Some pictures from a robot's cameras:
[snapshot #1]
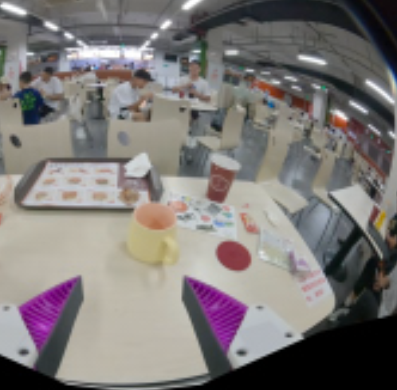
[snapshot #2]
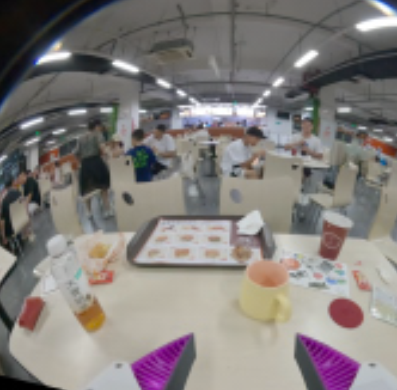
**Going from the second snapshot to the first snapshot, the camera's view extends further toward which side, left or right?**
right

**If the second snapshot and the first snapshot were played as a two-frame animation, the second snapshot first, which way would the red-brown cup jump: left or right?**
left

